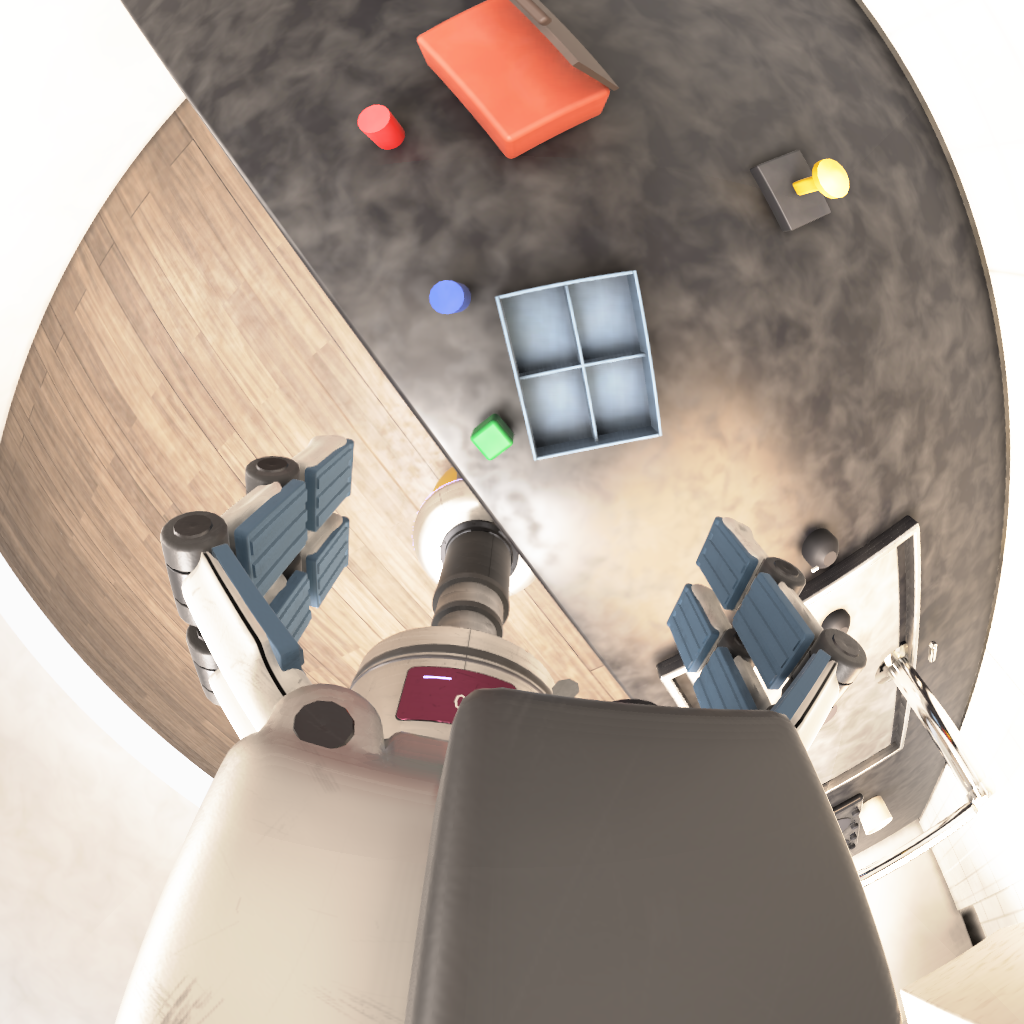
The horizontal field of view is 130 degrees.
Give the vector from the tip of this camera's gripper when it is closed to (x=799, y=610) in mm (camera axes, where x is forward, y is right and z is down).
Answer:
(-50, 69, 16)

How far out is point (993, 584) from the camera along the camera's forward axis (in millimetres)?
511

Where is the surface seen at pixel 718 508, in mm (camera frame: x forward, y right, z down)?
(458, 225, -4)

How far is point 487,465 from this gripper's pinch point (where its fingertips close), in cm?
30.1

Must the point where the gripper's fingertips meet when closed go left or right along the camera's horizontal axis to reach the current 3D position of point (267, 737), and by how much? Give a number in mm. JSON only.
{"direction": "left", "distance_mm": 33}

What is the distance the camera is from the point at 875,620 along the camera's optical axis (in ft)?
1.72

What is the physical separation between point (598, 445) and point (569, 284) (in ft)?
0.48

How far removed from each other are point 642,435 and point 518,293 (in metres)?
0.17

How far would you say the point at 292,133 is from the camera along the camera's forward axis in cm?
29.1

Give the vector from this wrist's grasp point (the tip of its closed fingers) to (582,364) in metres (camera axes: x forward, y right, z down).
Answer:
(0.225, 0.056, -0.137)

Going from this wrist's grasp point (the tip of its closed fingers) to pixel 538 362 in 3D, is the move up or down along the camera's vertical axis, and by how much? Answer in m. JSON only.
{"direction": "up", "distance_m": 0.145}

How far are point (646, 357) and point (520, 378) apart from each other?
11.3 cm

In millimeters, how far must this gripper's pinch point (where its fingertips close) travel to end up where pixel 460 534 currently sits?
939

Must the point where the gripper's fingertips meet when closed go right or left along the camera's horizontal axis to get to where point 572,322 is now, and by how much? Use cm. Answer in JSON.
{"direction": "right", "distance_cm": 4.6}

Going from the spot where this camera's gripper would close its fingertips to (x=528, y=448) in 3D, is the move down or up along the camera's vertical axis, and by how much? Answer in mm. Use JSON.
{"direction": "up", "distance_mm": 71}

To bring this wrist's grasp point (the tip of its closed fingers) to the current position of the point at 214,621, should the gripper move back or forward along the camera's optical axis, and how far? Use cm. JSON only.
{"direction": "back", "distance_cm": 8.6}

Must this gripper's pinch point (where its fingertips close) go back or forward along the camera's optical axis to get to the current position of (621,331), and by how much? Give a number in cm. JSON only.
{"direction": "forward", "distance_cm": 22.9}

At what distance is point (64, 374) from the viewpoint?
1.26m

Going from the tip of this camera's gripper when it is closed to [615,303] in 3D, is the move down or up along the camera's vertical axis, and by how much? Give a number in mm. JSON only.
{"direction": "up", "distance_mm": 195}

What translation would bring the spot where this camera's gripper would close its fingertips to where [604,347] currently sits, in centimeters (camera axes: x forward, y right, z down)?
(23.6, 7.9, -15.8)
